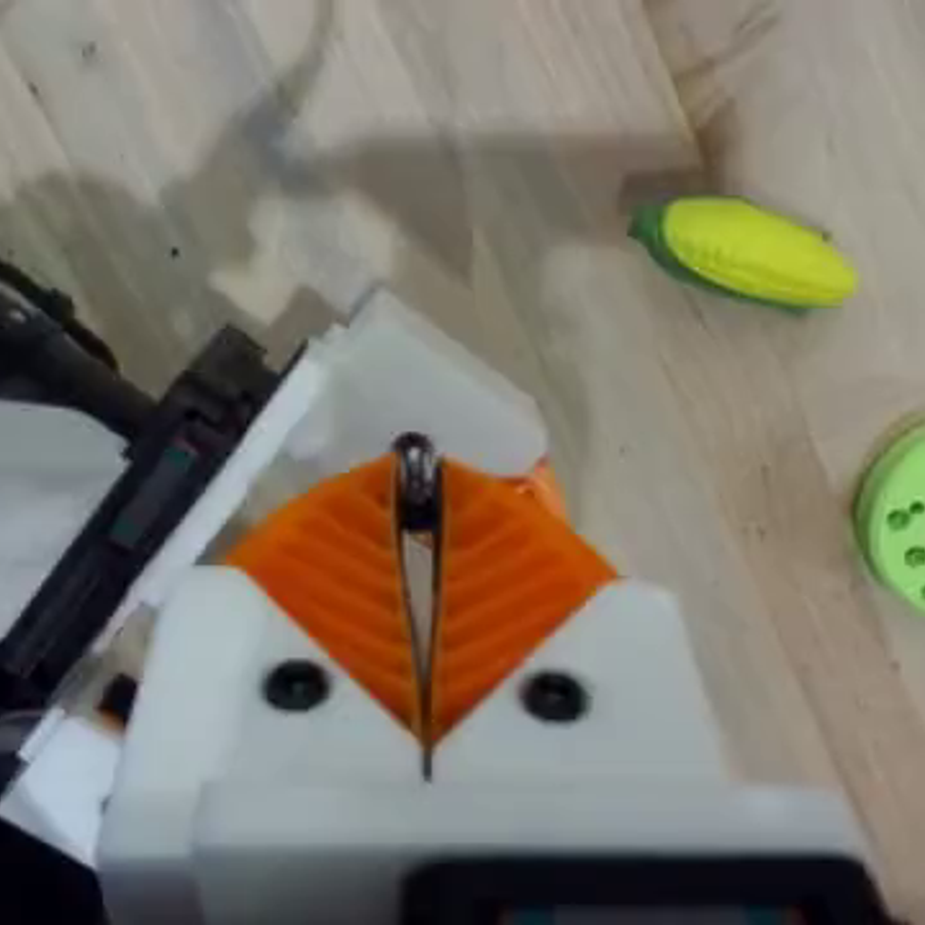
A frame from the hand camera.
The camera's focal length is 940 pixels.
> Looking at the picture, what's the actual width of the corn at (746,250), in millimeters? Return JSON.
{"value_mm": 34}
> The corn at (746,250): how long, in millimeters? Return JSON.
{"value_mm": 92}
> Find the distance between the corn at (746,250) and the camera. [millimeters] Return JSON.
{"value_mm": 357}
